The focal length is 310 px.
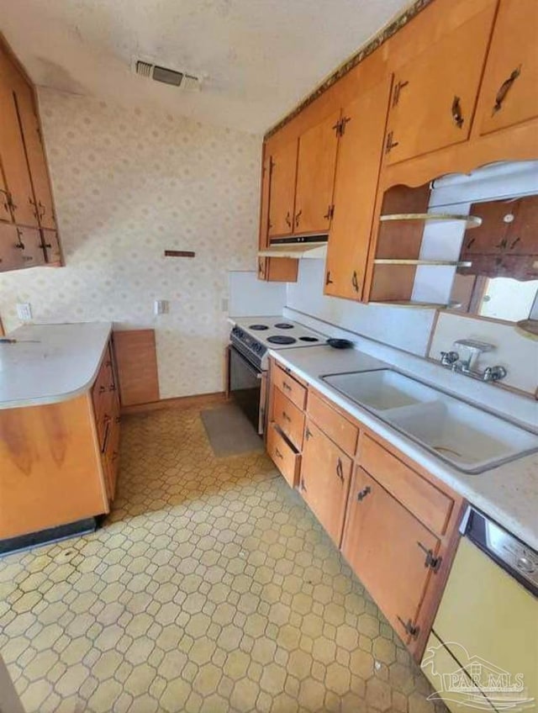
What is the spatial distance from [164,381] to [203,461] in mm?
984

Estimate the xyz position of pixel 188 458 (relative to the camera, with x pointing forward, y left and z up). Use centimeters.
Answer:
(239, 61, -78)

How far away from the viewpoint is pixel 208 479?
2197 mm

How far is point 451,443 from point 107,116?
9.90 feet

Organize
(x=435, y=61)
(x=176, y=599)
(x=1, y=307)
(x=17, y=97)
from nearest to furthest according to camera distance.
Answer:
1. (x=435, y=61)
2. (x=176, y=599)
3. (x=17, y=97)
4. (x=1, y=307)

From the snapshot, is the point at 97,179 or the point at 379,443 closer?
the point at 379,443

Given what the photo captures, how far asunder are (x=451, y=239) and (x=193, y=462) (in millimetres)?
2170

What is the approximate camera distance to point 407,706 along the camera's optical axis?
114 centimetres

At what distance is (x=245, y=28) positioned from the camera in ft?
4.63

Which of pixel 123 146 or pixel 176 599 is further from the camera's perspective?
pixel 123 146

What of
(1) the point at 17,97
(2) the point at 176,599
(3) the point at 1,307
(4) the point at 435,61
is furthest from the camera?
(3) the point at 1,307

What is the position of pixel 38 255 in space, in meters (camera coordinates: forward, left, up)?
(1.94, 1.43, 0.63)

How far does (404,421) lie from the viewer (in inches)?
55.6

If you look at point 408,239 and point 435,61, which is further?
point 408,239

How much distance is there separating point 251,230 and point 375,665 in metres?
2.96

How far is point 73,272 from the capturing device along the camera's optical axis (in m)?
2.45

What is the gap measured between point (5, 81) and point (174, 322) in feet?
5.75

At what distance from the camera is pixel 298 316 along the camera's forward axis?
116 inches

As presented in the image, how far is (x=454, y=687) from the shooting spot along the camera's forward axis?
101 cm

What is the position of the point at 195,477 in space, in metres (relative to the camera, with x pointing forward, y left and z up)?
(2.21, 0.52, -0.85)

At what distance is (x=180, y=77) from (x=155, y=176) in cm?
79

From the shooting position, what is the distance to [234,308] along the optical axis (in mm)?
3039

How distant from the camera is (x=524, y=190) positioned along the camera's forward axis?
49.1 inches
